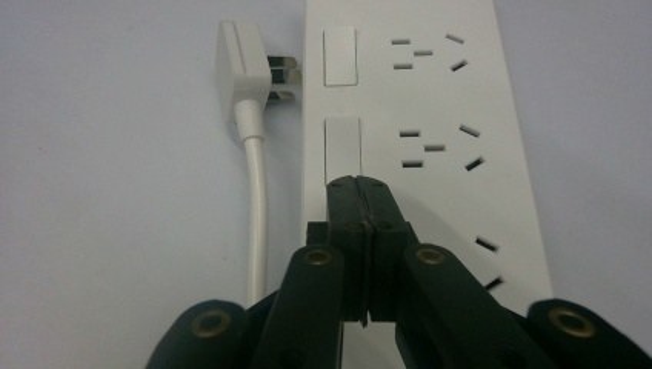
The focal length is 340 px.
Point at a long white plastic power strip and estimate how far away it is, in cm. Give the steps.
Pixel: (411, 125)
Opposite edges: (303, 156), (523, 156)
Size in pixels = 523 - 303 = 220 px
Real size ~ 8.3 cm
Distance = focal length * real size / size in pixels = 340 * 8.3 / 220 = 12.8 cm
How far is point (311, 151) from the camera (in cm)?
13.1
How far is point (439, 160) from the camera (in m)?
0.126
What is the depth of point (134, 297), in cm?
14.3
